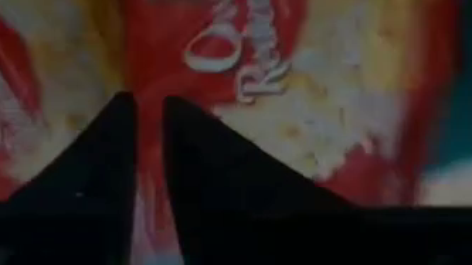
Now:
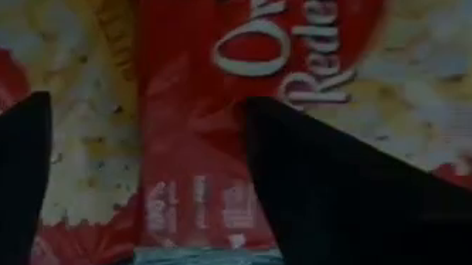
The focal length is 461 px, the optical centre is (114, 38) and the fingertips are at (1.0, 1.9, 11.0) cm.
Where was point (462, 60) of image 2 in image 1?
[358, 56]
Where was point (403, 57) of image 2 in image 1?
[321, 52]
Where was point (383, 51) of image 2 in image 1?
[307, 48]
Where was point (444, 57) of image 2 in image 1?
[347, 53]
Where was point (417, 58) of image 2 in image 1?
[330, 53]
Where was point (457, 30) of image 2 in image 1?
[353, 33]
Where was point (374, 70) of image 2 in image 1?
[302, 63]
